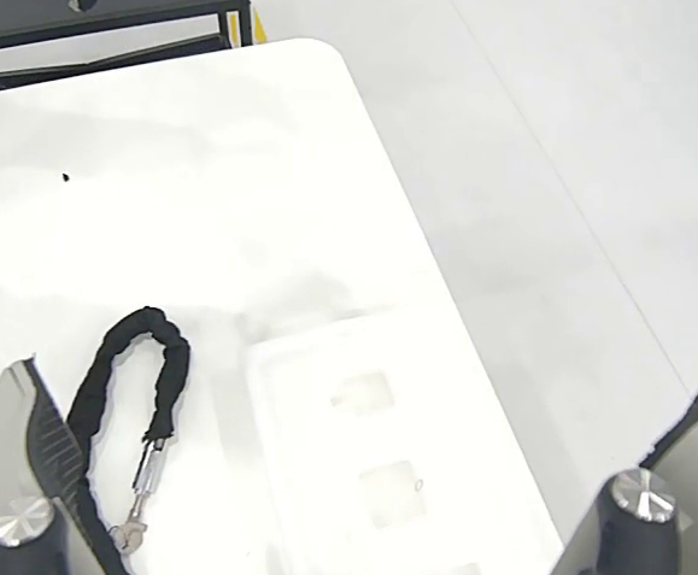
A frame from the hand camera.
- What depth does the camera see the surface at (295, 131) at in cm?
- 67.3 cm.
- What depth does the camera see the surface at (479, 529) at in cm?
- 46.3 cm.
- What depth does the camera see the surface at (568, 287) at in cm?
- 131.4 cm.
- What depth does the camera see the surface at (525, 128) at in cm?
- 153.2 cm.
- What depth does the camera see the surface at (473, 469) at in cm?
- 48.6 cm.
